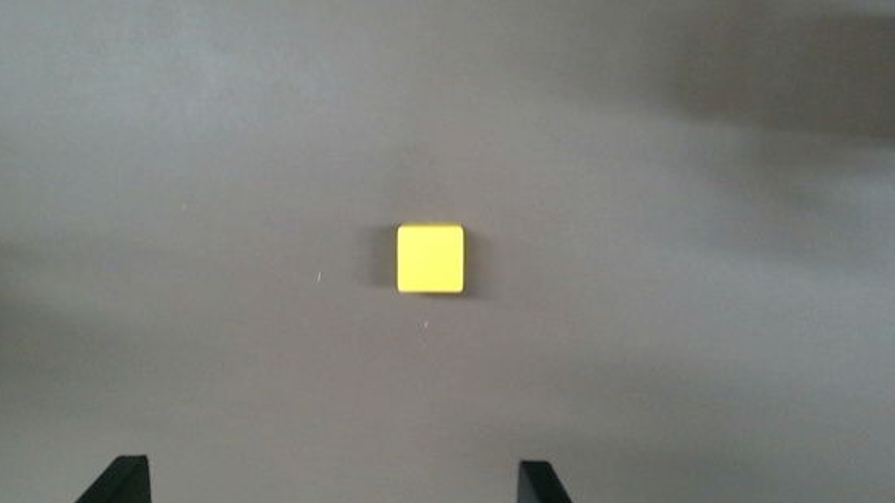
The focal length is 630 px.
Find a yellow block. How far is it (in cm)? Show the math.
Location: (429, 246)
Edge pixels: (430, 224), (430, 291)
Size in the image = 291 − 224 = 67 px
True size ≈ 5.2 cm
Depth = focal length × true size / size in the image = 630 × 5.2 / 67 = 48.9 cm
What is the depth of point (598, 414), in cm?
52.0
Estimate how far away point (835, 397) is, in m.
0.50
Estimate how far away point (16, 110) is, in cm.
54.3
